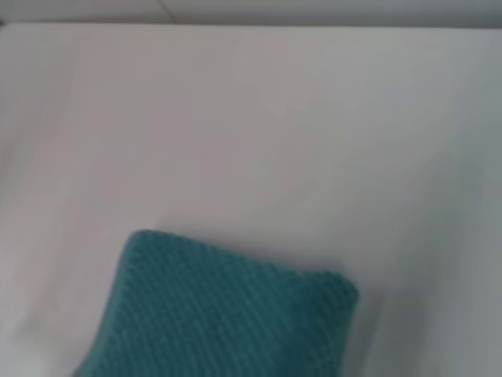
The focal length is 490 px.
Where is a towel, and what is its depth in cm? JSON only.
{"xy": [227, 315], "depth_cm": 34.7}
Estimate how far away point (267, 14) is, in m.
0.485
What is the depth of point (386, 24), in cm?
43.1
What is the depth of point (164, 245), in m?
0.389
